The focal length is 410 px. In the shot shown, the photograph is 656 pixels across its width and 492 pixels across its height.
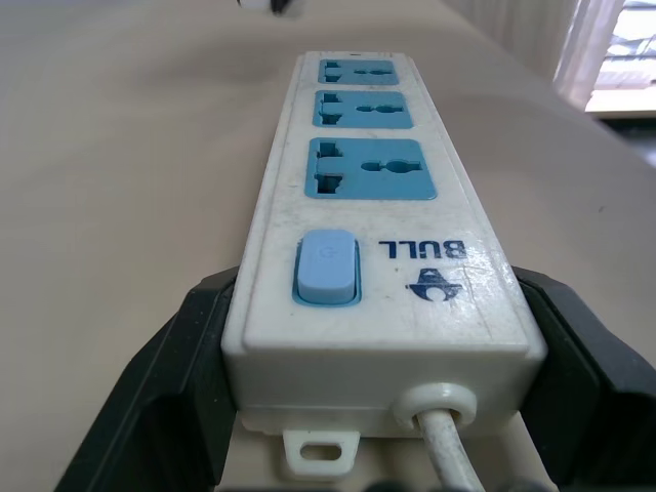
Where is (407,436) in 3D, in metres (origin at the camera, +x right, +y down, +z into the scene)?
(0.016, 0.039, 0.083)

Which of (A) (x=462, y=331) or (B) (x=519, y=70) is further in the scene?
(B) (x=519, y=70)

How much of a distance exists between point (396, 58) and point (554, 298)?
15.7cm

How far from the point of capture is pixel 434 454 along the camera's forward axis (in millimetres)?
70

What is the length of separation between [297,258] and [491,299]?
0.038 metres

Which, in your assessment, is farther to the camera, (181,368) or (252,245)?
(252,245)

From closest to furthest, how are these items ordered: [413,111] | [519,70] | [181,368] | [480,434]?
[181,368]
[480,434]
[413,111]
[519,70]

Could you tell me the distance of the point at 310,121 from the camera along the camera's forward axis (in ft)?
0.447

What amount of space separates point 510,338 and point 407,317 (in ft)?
0.057

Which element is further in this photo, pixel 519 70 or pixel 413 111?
pixel 519 70

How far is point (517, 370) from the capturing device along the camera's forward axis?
0.069 meters

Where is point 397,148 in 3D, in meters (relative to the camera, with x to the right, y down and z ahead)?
(0.020, -0.029, 0.119)

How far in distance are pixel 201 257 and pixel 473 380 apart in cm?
10.3

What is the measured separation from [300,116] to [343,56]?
0.074m

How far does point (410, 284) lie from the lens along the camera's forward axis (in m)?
0.077

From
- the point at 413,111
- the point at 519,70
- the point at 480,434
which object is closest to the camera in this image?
the point at 480,434

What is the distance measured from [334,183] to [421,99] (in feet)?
0.219

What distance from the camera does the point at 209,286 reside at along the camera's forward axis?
0.083 metres

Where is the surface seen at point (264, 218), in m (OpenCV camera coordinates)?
(-0.015, -0.007, 0.094)

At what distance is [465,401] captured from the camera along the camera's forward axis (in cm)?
7.2

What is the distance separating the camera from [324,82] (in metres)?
0.167

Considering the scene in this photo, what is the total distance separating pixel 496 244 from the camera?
86 millimetres

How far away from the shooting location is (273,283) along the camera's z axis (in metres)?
0.076
